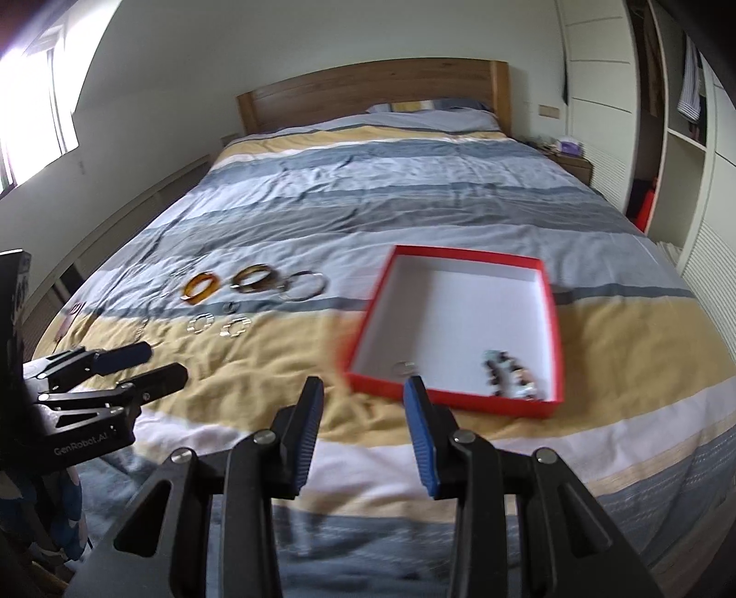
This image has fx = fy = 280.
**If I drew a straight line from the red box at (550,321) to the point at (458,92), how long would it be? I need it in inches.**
70.7 in

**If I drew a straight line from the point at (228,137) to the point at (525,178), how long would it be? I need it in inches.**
83.3 in

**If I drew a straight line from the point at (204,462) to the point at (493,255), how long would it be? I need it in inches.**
14.6 in

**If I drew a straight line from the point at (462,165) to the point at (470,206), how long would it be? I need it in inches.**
13.5 in

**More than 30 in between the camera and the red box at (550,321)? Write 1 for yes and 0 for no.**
0

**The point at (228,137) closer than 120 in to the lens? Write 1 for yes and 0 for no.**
1

